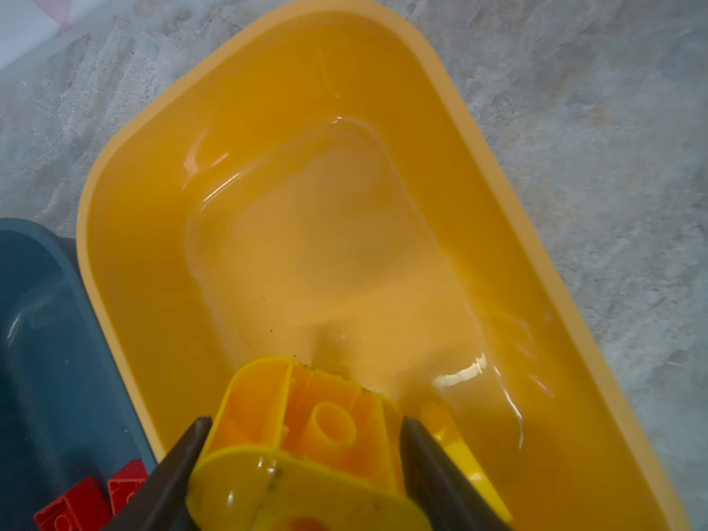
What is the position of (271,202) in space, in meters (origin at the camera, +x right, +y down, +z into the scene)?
(-0.050, -0.035, 0.171)

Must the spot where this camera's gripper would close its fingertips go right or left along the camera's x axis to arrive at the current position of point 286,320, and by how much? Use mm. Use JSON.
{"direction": "left", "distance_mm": 26}

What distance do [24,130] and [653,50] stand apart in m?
0.382

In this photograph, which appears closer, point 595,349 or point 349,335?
point 595,349

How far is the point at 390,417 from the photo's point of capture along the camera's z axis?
0.087 meters

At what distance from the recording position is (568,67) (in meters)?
0.164

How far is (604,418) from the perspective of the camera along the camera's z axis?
108 millimetres

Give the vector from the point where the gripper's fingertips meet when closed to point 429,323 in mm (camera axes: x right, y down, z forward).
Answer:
(55, -21, 76)

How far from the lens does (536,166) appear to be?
0.166 metres

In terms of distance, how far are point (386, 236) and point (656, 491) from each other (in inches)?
4.88

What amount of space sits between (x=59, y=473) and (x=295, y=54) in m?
0.299

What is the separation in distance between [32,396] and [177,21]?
26.8 centimetres

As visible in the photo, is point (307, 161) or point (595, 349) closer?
point (595, 349)

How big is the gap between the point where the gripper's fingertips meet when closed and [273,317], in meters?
0.090

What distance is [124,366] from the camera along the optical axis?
0.372ft

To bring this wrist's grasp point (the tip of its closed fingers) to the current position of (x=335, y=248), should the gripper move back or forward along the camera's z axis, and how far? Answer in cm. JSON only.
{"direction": "forward", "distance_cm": 7.7}

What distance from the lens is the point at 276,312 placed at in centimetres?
17.4

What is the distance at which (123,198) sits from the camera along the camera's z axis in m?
0.126

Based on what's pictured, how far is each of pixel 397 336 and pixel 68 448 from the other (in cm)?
24.5

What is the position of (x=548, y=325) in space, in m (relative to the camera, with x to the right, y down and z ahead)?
(0.065, 0.019, 0.113)

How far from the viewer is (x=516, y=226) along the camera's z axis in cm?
10.3

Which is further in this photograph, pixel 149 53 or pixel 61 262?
pixel 149 53

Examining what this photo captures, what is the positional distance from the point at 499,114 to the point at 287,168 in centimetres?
11.4

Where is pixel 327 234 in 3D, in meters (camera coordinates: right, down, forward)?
(-0.017, -0.017, 0.170)

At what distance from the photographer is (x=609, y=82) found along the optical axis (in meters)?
0.163
